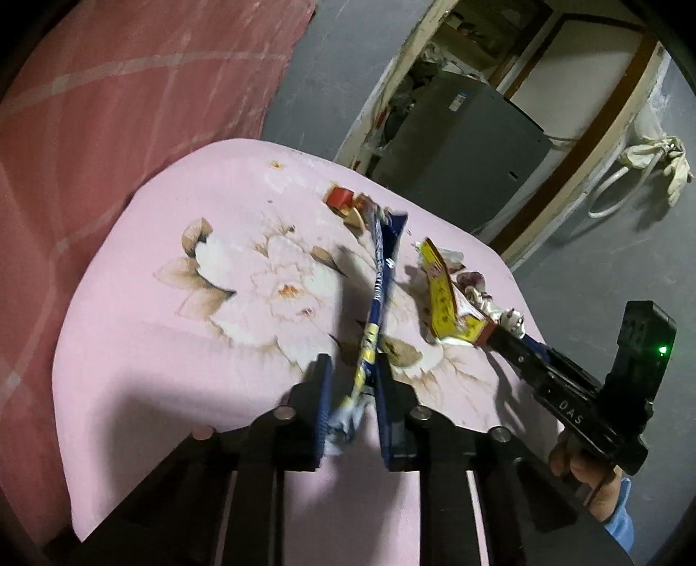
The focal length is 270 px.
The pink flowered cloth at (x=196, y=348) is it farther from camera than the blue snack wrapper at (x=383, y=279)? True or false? False
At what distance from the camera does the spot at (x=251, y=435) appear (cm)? 6.6 centimeters from the camera.
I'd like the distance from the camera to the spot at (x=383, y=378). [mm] It's 103 millimeters away.
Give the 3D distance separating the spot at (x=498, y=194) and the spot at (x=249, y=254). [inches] Around 49.8 inches, point to point.
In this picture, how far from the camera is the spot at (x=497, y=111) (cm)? Somewhere near 75.0 centimeters.
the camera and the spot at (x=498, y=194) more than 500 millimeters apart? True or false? True
